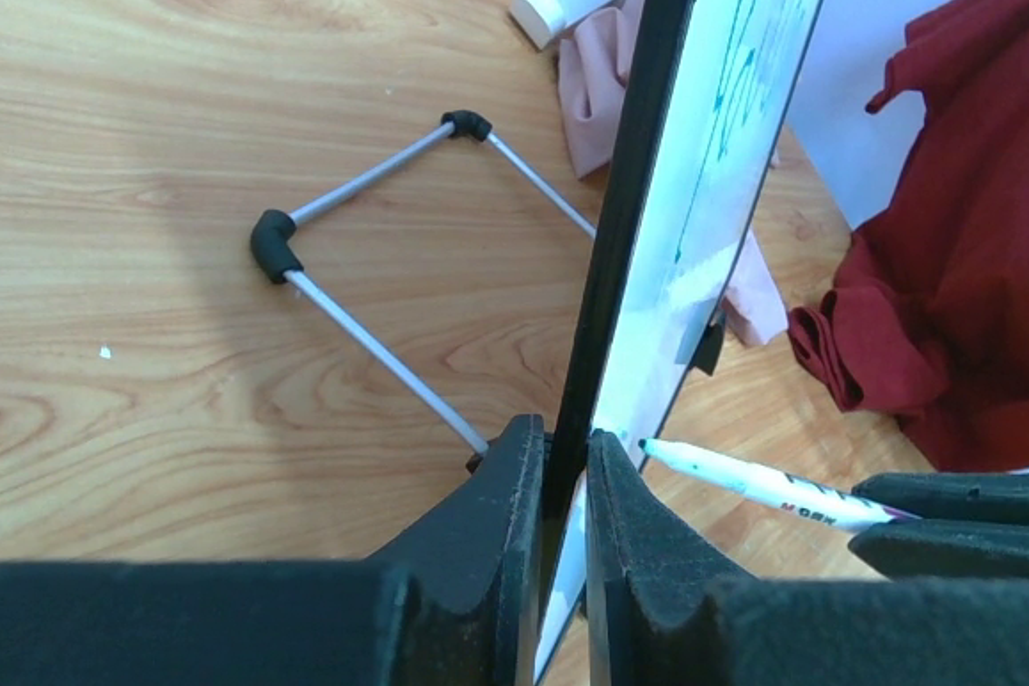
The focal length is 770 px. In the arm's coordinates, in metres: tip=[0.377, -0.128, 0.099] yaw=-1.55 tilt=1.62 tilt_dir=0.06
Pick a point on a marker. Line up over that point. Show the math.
Marker: pixel (756, 480)
Going straight down, the gripper lands at: (564, 441)
Error right in the picture: about 0.074 m
Error up in the picture: about 0.026 m (measured in the arm's xy plane; from this camera angle, the point appears below the landing spot)
Picture right, in the arm's axes = (cos(yaw), sin(yaw)) = (cos(-1.55), sin(-1.55)) = (0.021, -1.000)
Picture up, in the arm's axes = (-sin(yaw), cos(yaw)) = (1.000, 0.021)
Move = error right * picture right + error up * picture up = 0.074 * (0.021, -1.000) + 0.026 * (1.000, 0.021) = (0.028, -0.073) m
New position = tip + move = (0.377, -0.128) + (0.028, -0.073) = (0.405, -0.201) m
Distance to move = sqrt(0.028^2 + (-0.073)^2) = 0.078 m
Lined up to begin with (within 0.02 m)? 0.078 >= 0.02, so no
